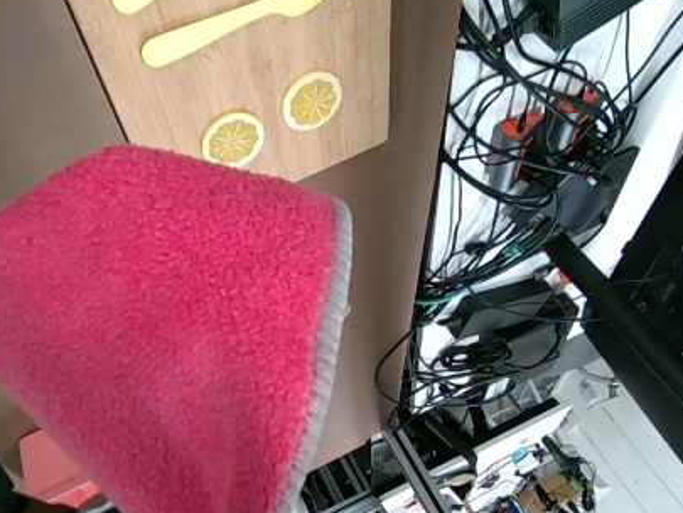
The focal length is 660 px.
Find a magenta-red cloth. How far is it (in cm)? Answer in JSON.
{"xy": [154, 299], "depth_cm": 19.0}
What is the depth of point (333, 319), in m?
0.175
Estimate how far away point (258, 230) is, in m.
0.190
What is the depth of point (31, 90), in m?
0.423
